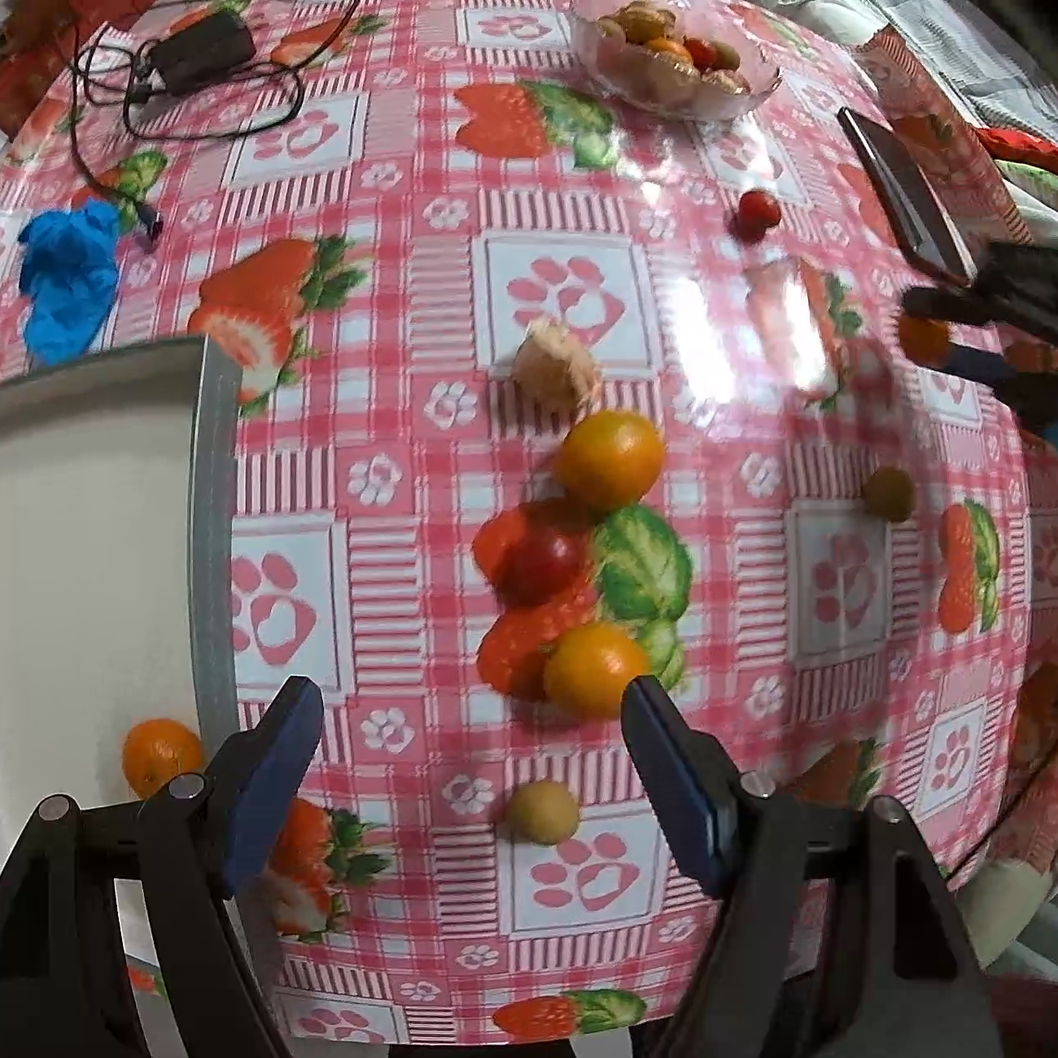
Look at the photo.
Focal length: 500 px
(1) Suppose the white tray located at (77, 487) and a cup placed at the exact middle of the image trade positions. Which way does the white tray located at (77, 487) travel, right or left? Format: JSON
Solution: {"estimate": "right"}
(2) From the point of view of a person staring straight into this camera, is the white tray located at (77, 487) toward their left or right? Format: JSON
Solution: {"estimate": "right"}
